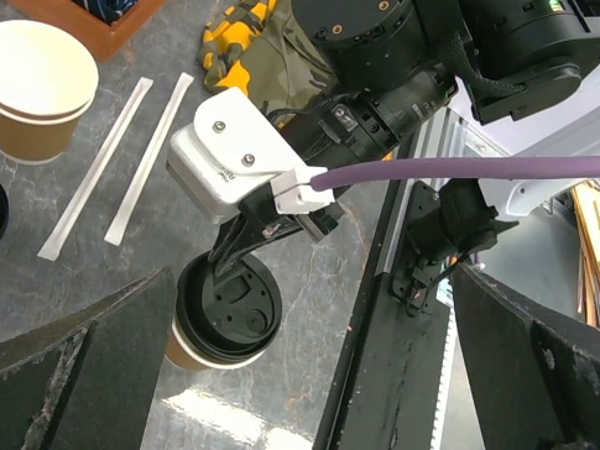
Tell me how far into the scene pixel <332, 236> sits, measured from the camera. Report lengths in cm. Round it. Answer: Its depth is about 60 cm.
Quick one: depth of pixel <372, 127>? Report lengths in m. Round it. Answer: I'd say 0.28 m.
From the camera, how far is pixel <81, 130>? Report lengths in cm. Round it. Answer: 49 cm from the camera.
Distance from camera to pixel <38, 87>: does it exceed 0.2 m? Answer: yes
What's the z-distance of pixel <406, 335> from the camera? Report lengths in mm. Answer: 588 mm.
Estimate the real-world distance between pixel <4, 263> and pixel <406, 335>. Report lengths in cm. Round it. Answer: Around 43 cm, point to point.
